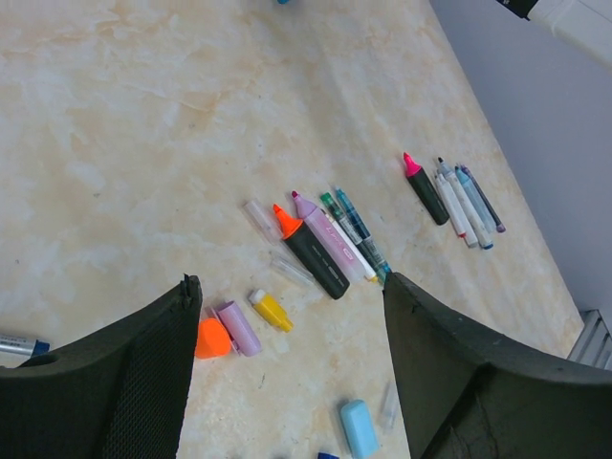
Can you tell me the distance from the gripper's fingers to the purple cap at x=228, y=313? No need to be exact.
around 15 cm
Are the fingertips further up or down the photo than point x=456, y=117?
down
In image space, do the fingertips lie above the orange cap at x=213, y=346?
yes
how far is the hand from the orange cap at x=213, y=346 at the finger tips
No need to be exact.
around 14 cm
